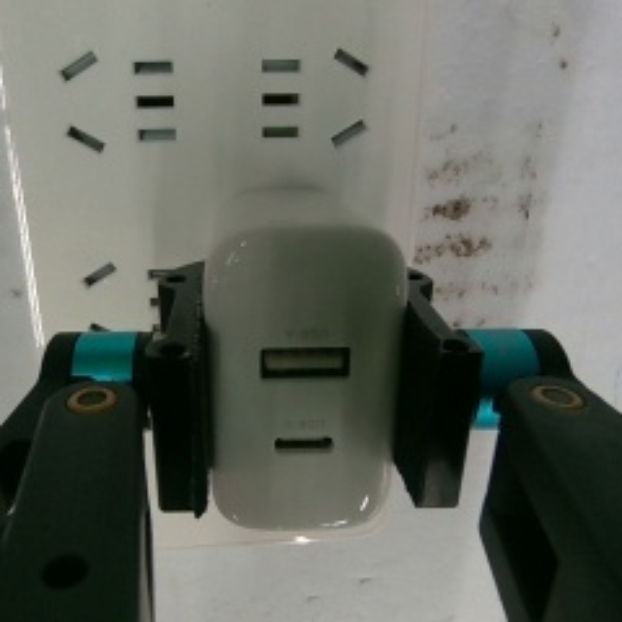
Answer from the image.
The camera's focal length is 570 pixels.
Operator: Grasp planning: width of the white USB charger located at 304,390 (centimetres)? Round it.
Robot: My estimate is 3 cm.
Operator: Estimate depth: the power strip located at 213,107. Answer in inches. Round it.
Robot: Depth: 4 in.
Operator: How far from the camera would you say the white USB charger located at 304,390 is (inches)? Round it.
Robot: 4 in, roughly.
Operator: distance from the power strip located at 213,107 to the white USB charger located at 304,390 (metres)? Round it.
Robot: My estimate is 0.06 m.
